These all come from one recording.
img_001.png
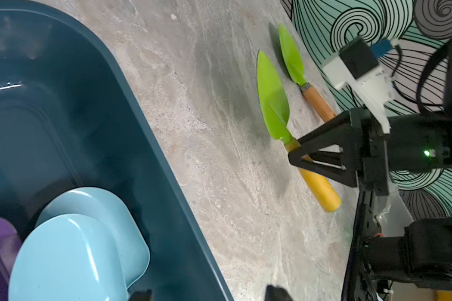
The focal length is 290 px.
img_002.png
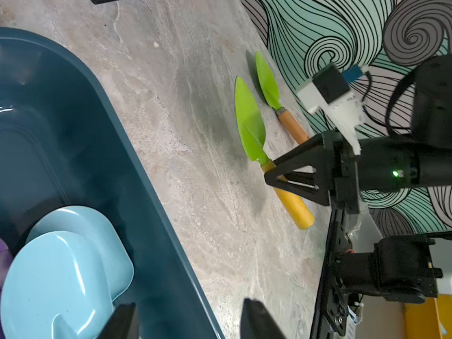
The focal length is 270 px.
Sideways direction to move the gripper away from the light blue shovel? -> right
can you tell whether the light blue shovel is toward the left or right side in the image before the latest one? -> left
